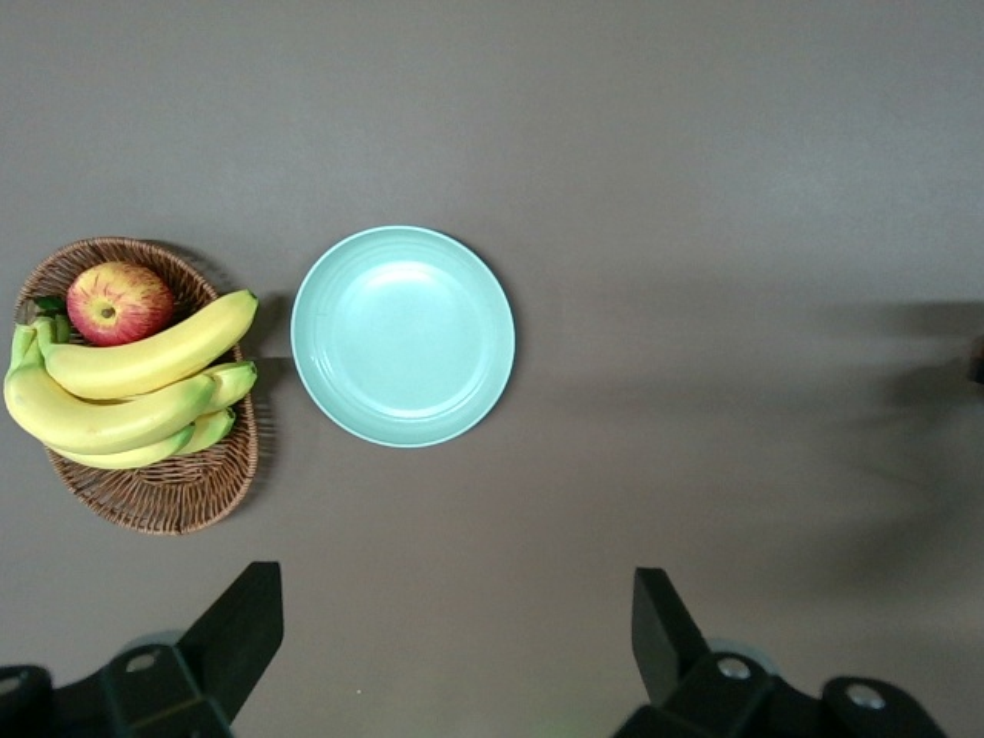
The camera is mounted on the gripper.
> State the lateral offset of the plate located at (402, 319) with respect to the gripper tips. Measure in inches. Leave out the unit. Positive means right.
-3.0
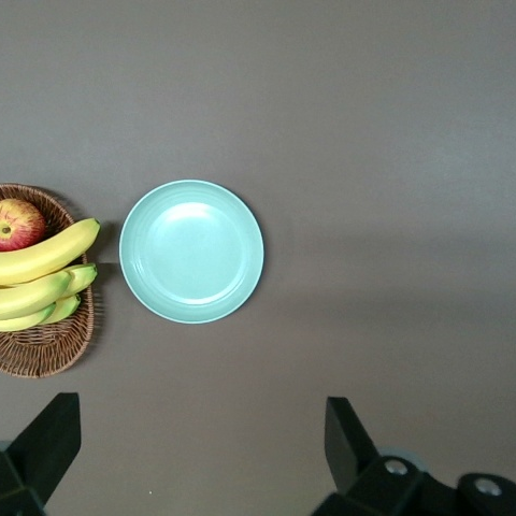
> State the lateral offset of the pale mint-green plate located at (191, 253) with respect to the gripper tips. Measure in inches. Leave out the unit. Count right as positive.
-1.7
